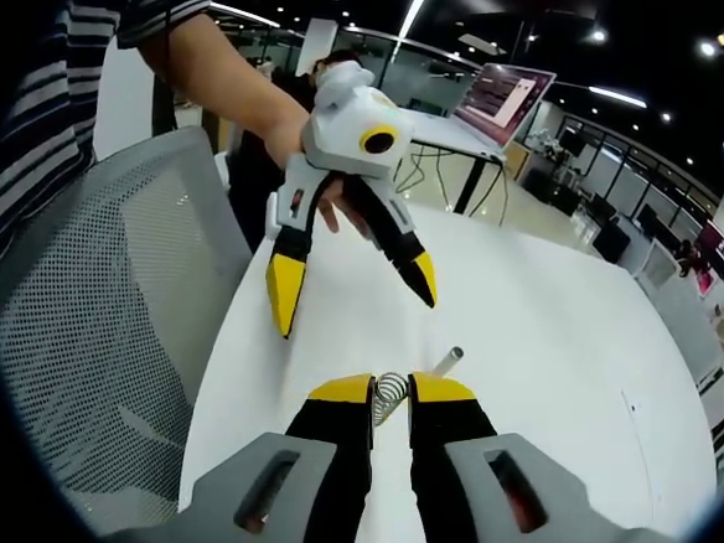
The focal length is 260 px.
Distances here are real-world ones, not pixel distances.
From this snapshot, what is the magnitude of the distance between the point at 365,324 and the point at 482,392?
14.7 centimetres

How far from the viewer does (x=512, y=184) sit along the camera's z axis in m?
4.165

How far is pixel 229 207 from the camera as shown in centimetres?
28.0

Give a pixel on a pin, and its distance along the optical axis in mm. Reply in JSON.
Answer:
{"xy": [446, 362], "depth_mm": 203}

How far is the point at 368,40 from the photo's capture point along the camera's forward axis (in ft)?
12.163

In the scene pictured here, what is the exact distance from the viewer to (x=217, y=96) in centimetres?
18.3

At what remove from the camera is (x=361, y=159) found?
0.626 ft

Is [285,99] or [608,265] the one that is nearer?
[285,99]

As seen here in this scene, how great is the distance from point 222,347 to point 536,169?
5.329 meters

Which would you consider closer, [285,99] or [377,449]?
[377,449]

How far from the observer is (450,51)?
12.075 ft

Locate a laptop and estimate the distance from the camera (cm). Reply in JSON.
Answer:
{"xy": [502, 98], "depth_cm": 48.0}

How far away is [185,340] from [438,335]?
0.265m

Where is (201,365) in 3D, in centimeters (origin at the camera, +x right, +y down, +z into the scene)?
(-15.8, 9.2, 21.1)

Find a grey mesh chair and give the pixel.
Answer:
(98, 289)

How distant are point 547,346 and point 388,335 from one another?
0.240 metres

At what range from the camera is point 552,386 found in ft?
0.807

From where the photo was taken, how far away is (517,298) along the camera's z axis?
36.7 centimetres

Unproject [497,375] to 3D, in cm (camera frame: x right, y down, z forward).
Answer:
(15.1, 11.9, 25.2)

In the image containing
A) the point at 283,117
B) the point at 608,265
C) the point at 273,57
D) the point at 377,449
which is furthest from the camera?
the point at 273,57
